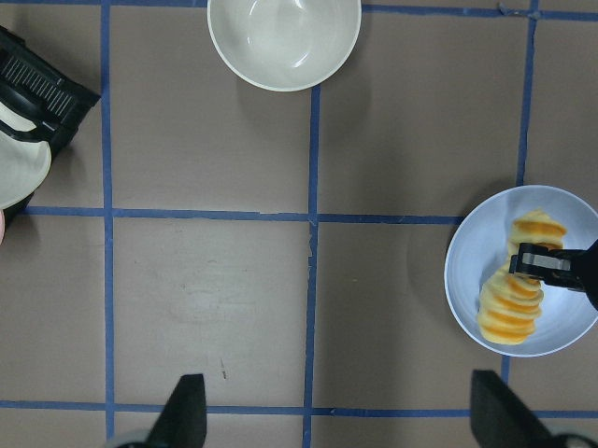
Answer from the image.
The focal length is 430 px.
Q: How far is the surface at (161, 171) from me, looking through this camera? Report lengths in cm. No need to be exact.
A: 50 cm
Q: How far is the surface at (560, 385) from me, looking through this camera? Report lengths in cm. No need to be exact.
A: 53 cm
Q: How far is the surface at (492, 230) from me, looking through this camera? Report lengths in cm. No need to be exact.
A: 51 cm
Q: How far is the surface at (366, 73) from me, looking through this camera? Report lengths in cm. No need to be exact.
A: 49 cm
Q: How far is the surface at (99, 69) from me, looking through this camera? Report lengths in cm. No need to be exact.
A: 49 cm
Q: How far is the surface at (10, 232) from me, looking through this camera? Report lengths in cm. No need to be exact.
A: 50 cm
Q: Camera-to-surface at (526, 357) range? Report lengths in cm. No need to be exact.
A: 53 cm
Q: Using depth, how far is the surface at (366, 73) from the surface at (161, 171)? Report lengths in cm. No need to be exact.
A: 26 cm
